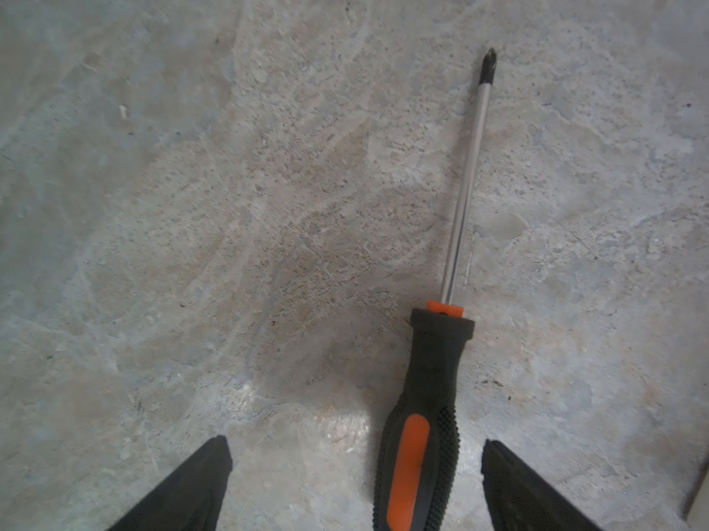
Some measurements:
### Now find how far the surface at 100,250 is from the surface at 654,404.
roughly 25.0cm

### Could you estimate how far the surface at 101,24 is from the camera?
I'd estimate 11.9cm.

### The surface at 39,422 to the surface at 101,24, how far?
Roughly 15.4cm in a straight line.

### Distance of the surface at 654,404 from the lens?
13.2cm or so.

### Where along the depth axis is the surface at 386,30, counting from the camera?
About 12.1cm from the camera.

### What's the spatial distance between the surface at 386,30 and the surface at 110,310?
Straight line: 15.6cm.

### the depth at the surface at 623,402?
I'd say 13.1cm.

